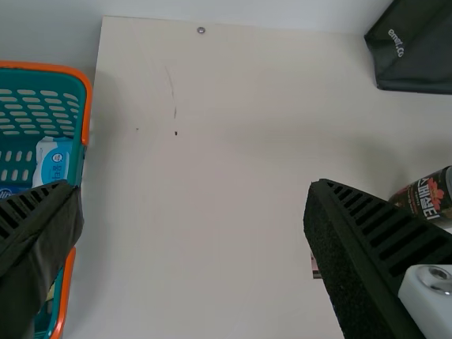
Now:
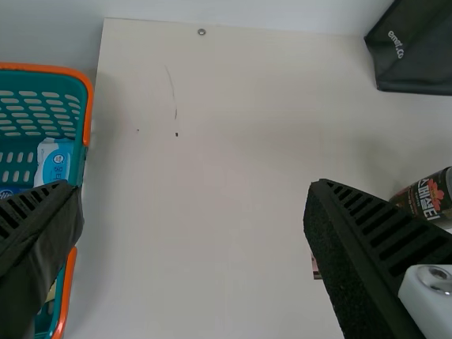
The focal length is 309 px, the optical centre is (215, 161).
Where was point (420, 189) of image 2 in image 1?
[420, 188]
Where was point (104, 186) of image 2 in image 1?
[103, 185]
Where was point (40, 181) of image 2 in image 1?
[39, 180]
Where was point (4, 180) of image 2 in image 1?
[2, 179]
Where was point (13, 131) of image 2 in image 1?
[12, 130]
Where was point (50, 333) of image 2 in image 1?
[49, 333]
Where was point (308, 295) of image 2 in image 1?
[307, 295]
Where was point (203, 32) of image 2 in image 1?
[202, 31]
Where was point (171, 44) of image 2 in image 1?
[171, 43]
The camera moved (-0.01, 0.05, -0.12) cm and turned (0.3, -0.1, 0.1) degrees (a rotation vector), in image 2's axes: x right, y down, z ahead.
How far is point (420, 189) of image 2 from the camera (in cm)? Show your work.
Match in image 1: (420, 188)
Lens distortion: small
Without the rotation = (420, 188) rotated by (-0.3, 0.1, -0.1) degrees = (421, 189)
Parallax in x = 421 - 420 = 1 px, too small to triangulate
Depth by eye ~ 39.4 cm
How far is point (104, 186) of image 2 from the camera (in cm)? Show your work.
Match in image 1: (103, 185)
Lens distortion: small
Without the rotation = (103, 185) rotated by (-0.3, 0.1, -0.1) degrees = (104, 187)
Parallax in y = 187 - 186 = 1 px, too small to triangulate
Depth by eye ~ 42.5 cm
